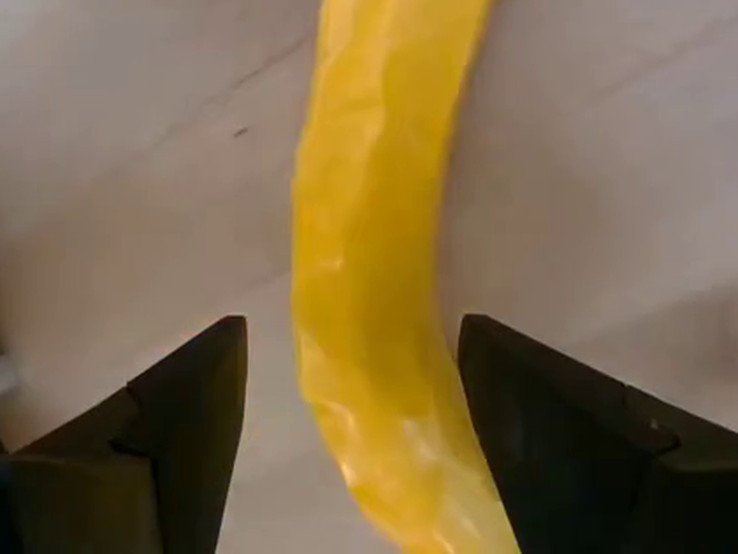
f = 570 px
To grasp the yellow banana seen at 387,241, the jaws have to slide right.
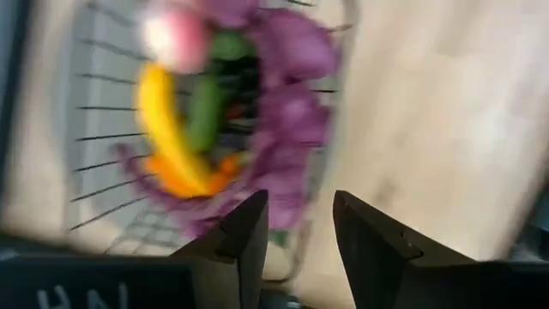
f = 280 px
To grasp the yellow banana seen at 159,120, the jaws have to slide left.
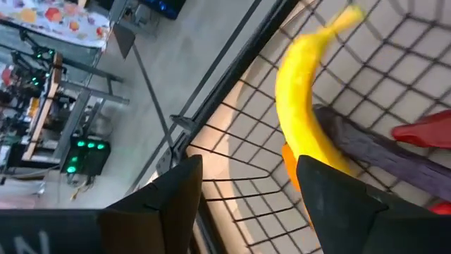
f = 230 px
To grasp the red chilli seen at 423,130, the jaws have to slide right.
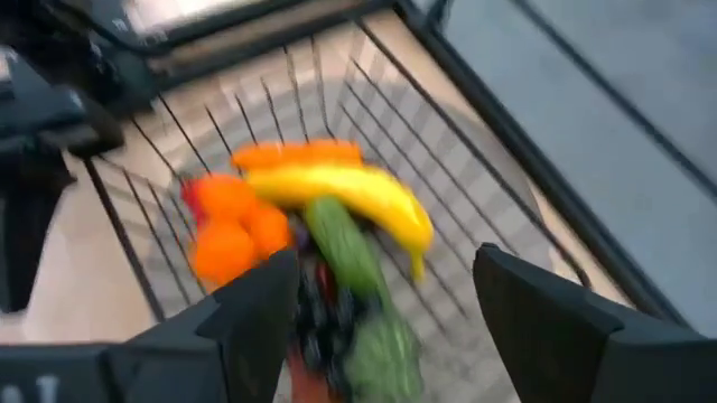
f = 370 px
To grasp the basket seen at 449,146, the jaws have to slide right.
